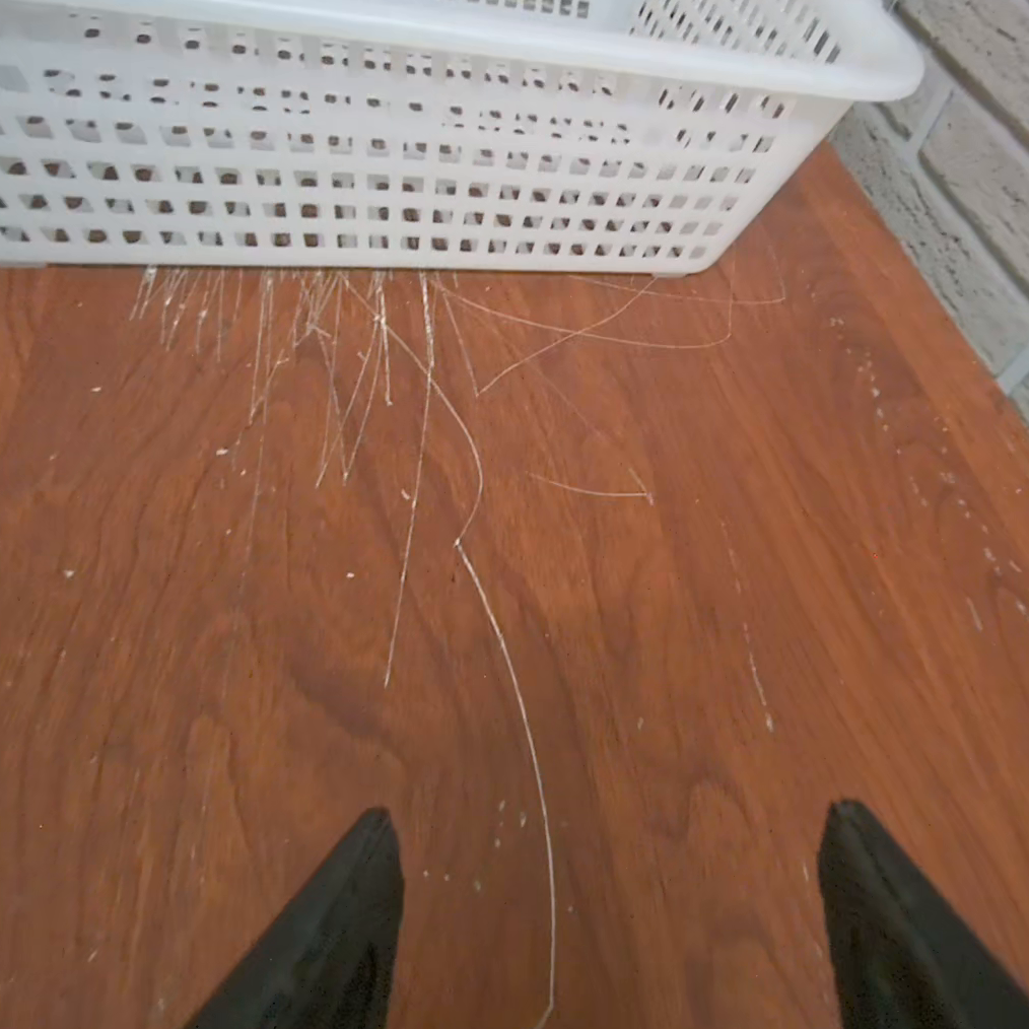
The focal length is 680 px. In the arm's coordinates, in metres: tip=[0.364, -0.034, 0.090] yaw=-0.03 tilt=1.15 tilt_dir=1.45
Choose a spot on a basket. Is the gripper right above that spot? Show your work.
Basket: pixel (316, 63)
Spot straight below the gripper: (533, 921)
Offset right in the image ≈ -0.078 m
Offset up in the image ≈ 0.162 m
Image right, in the arm's axes = (cos(yaw), sin(yaw)) = (cos(-0.03), sin(-0.03)) = (1.000, -0.030)
Image up, in the arm's axes = (-sin(yaw), cos(yaw)) = (0.030, 1.000)
Move = offset right · image right + offset up · image up = -0.078 · (1.000, -0.030) + 0.162 · (0.030, 1.000) = (-0.073, 0.164) m
Goal = tip + move = (0.364, -0.034) + (-0.073, 0.164) = (0.291, 0.130) m
Length of the move = √((-0.073)² + 0.164²) = 0.180 m
Lined up (within 0.02 m)? 0.180 ≥ 0.02, so no
